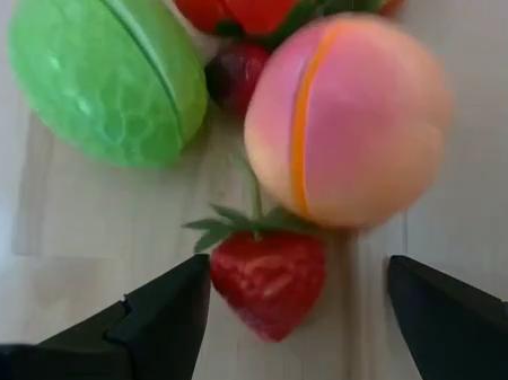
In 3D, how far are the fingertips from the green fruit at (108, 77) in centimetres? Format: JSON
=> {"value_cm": 7.4}
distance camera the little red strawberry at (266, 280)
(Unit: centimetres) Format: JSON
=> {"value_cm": 9.8}
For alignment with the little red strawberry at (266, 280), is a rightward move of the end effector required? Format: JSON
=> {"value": false}
